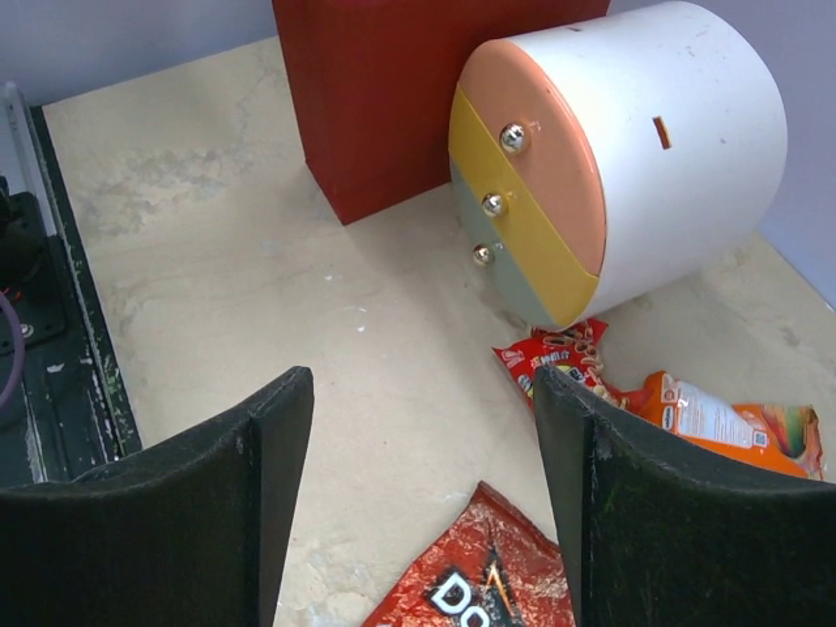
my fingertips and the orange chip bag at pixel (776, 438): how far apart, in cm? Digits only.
44.9

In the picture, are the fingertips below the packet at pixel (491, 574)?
No

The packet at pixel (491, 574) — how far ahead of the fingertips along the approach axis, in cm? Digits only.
1.8

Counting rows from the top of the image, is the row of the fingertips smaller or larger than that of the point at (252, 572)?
Smaller

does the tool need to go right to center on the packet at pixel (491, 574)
Yes

